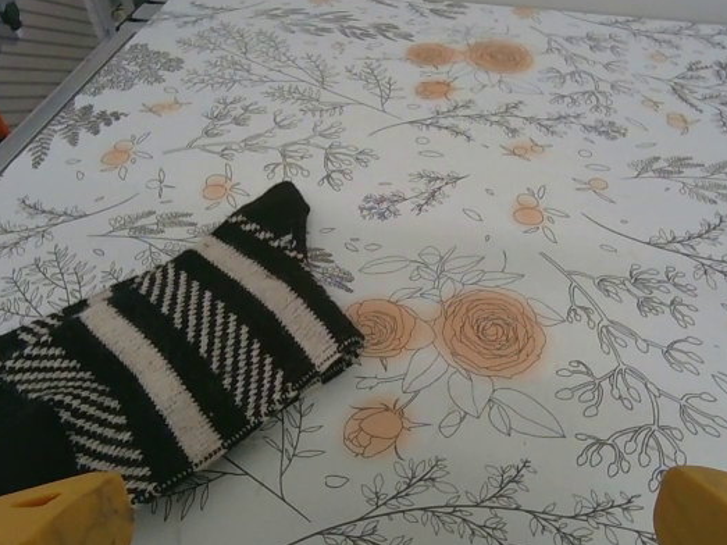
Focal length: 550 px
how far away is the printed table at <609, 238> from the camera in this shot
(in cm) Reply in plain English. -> The z-distance from the camera to the printed table at <609, 238> is 22.8cm.
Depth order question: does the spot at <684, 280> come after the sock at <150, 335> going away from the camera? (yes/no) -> yes
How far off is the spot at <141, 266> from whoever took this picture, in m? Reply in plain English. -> From the viewpoint of this photo, the spot at <141, 266> is 0.222m away.
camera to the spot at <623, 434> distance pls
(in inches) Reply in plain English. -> The camera is separated from the spot at <623, 434> by 6.7in.
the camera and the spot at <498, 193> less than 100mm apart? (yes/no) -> no
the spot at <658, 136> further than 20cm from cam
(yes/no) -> yes
